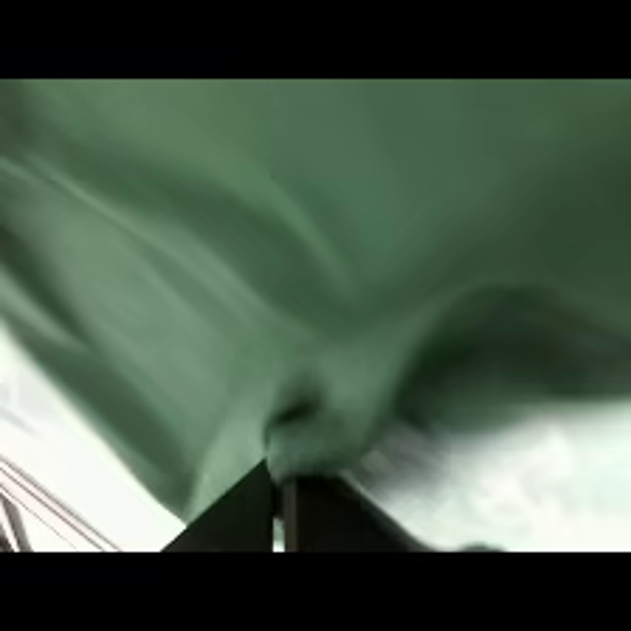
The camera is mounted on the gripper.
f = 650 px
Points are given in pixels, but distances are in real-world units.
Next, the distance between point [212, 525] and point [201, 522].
~0.4 centimeters
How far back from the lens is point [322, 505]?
~15.5 centimeters
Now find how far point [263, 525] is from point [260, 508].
~0.7 centimeters
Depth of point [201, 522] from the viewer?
~14.4 centimeters
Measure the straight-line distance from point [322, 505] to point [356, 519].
~1.1 centimeters
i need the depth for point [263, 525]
~14.8 centimeters
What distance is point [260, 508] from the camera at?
~15.4 centimeters
